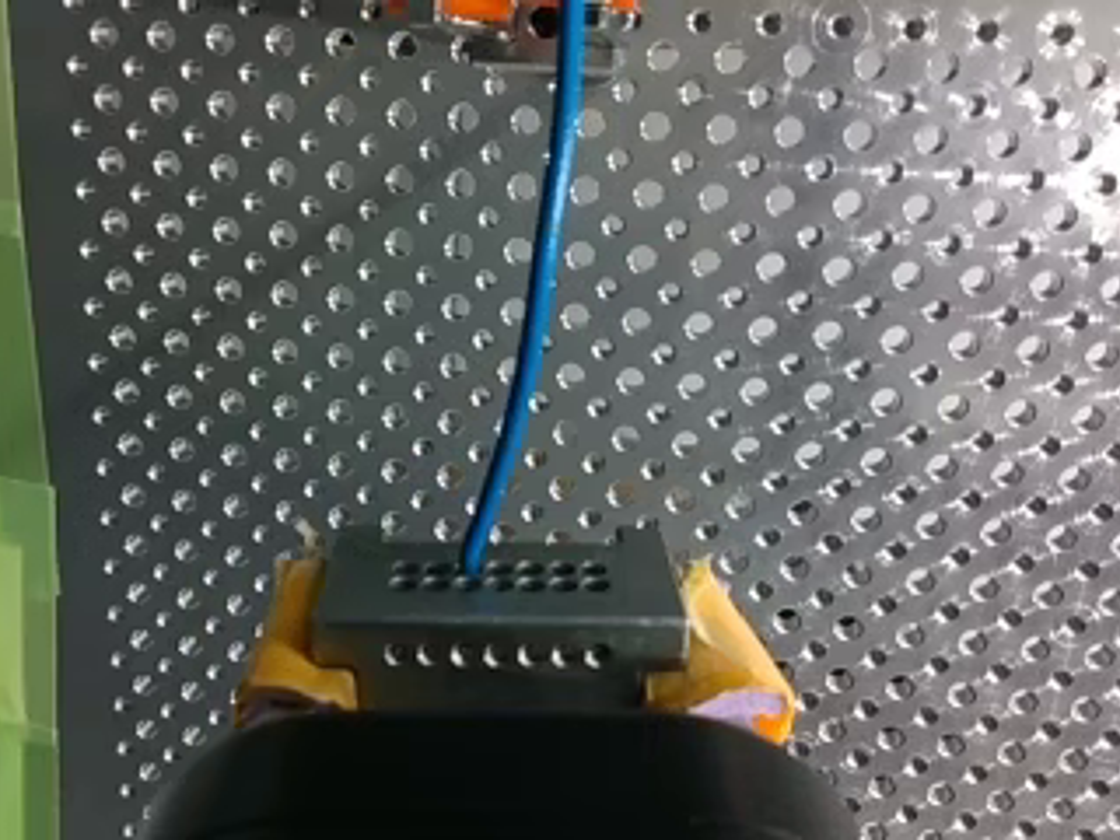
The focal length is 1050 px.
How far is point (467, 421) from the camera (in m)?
0.36
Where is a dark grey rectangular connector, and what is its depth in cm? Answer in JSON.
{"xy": [544, 635], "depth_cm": 11.6}
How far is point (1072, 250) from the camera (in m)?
0.31
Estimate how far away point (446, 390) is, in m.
0.36
